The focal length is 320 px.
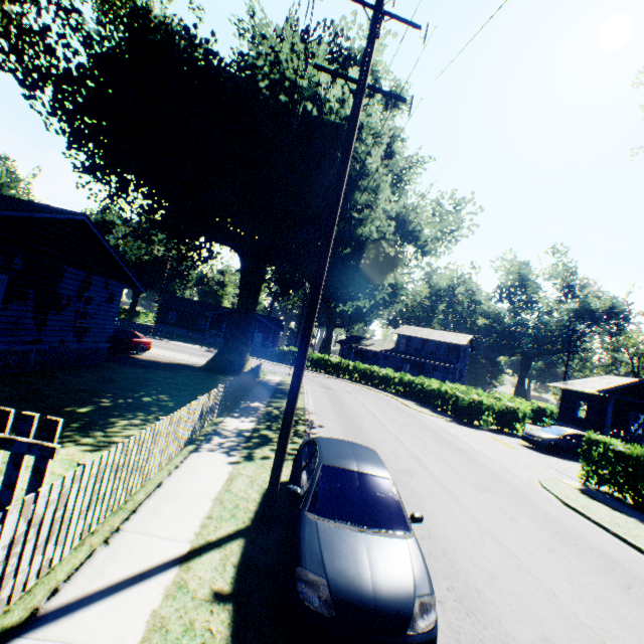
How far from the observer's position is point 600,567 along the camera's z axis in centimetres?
721

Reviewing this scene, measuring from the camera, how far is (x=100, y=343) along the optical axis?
1711cm

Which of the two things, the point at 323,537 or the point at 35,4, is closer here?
the point at 323,537

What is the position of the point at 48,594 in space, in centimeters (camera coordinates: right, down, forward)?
(-311, 310, 367)

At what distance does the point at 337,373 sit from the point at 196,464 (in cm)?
3411

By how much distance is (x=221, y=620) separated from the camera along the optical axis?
12.5ft

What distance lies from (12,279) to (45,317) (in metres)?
2.28

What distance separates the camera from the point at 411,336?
52.7 m

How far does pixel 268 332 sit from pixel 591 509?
4881 centimetres

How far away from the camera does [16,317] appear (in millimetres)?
11828

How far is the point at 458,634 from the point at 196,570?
12.3 feet

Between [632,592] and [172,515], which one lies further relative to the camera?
[632,592]

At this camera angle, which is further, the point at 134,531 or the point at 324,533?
the point at 134,531

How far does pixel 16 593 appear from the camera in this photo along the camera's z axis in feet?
11.6

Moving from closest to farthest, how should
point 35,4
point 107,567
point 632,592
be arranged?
point 107,567, point 632,592, point 35,4

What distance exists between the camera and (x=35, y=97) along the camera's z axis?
1322 cm

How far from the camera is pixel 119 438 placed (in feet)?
27.8

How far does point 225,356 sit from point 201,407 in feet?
46.2

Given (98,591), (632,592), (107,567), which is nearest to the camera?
(98,591)

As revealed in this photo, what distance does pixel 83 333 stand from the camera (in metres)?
15.6

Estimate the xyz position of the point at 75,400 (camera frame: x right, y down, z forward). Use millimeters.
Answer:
(-8124, 2608, 10633)

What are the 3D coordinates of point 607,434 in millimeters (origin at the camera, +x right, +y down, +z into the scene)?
(19920, 7834, 22484)

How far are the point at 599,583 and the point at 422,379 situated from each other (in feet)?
86.7
